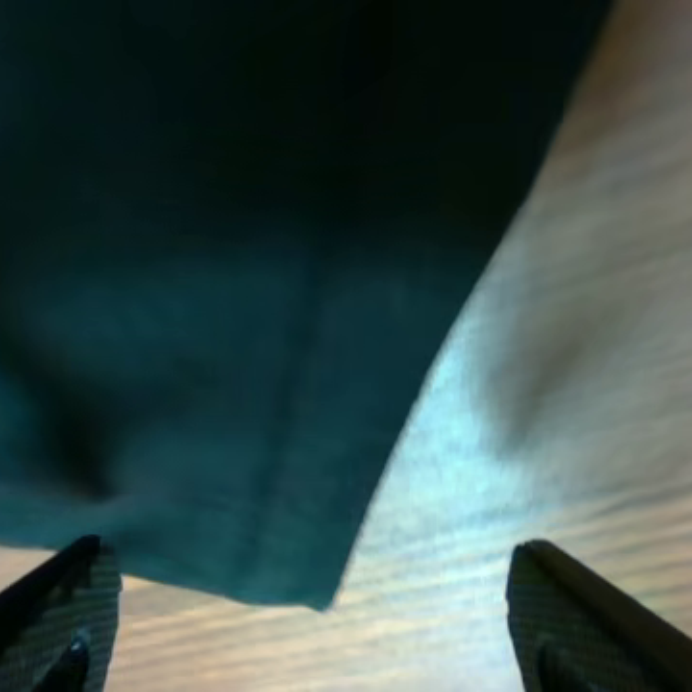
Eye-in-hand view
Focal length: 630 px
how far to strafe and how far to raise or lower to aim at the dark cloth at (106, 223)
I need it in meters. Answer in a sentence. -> Move 0.02 m left and 0.05 m up to align with the dark cloth.
